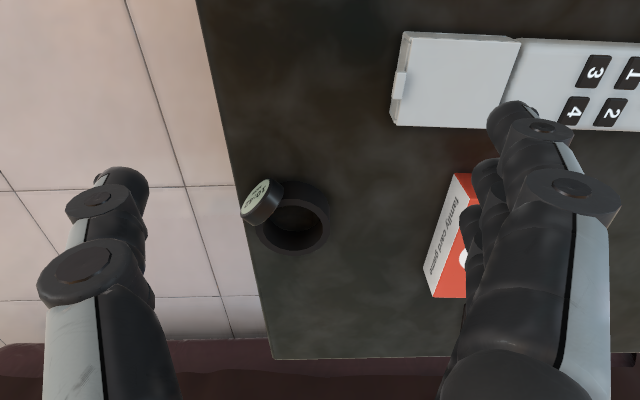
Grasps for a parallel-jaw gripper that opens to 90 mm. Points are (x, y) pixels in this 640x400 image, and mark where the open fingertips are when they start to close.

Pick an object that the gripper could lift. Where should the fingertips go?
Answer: [[231, 207], [341, 219]]

